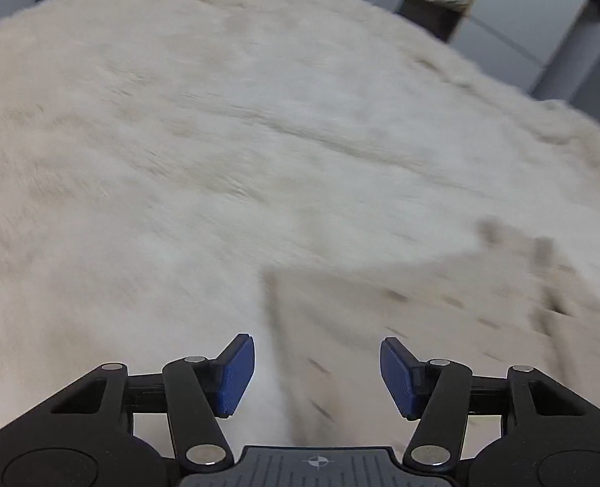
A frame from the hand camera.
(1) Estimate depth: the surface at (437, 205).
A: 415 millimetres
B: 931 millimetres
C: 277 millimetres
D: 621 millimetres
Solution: A: 415 millimetres
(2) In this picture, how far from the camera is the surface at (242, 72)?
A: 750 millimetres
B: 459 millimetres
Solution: B: 459 millimetres
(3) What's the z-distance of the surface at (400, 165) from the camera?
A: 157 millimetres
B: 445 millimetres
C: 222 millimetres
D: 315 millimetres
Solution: B: 445 millimetres
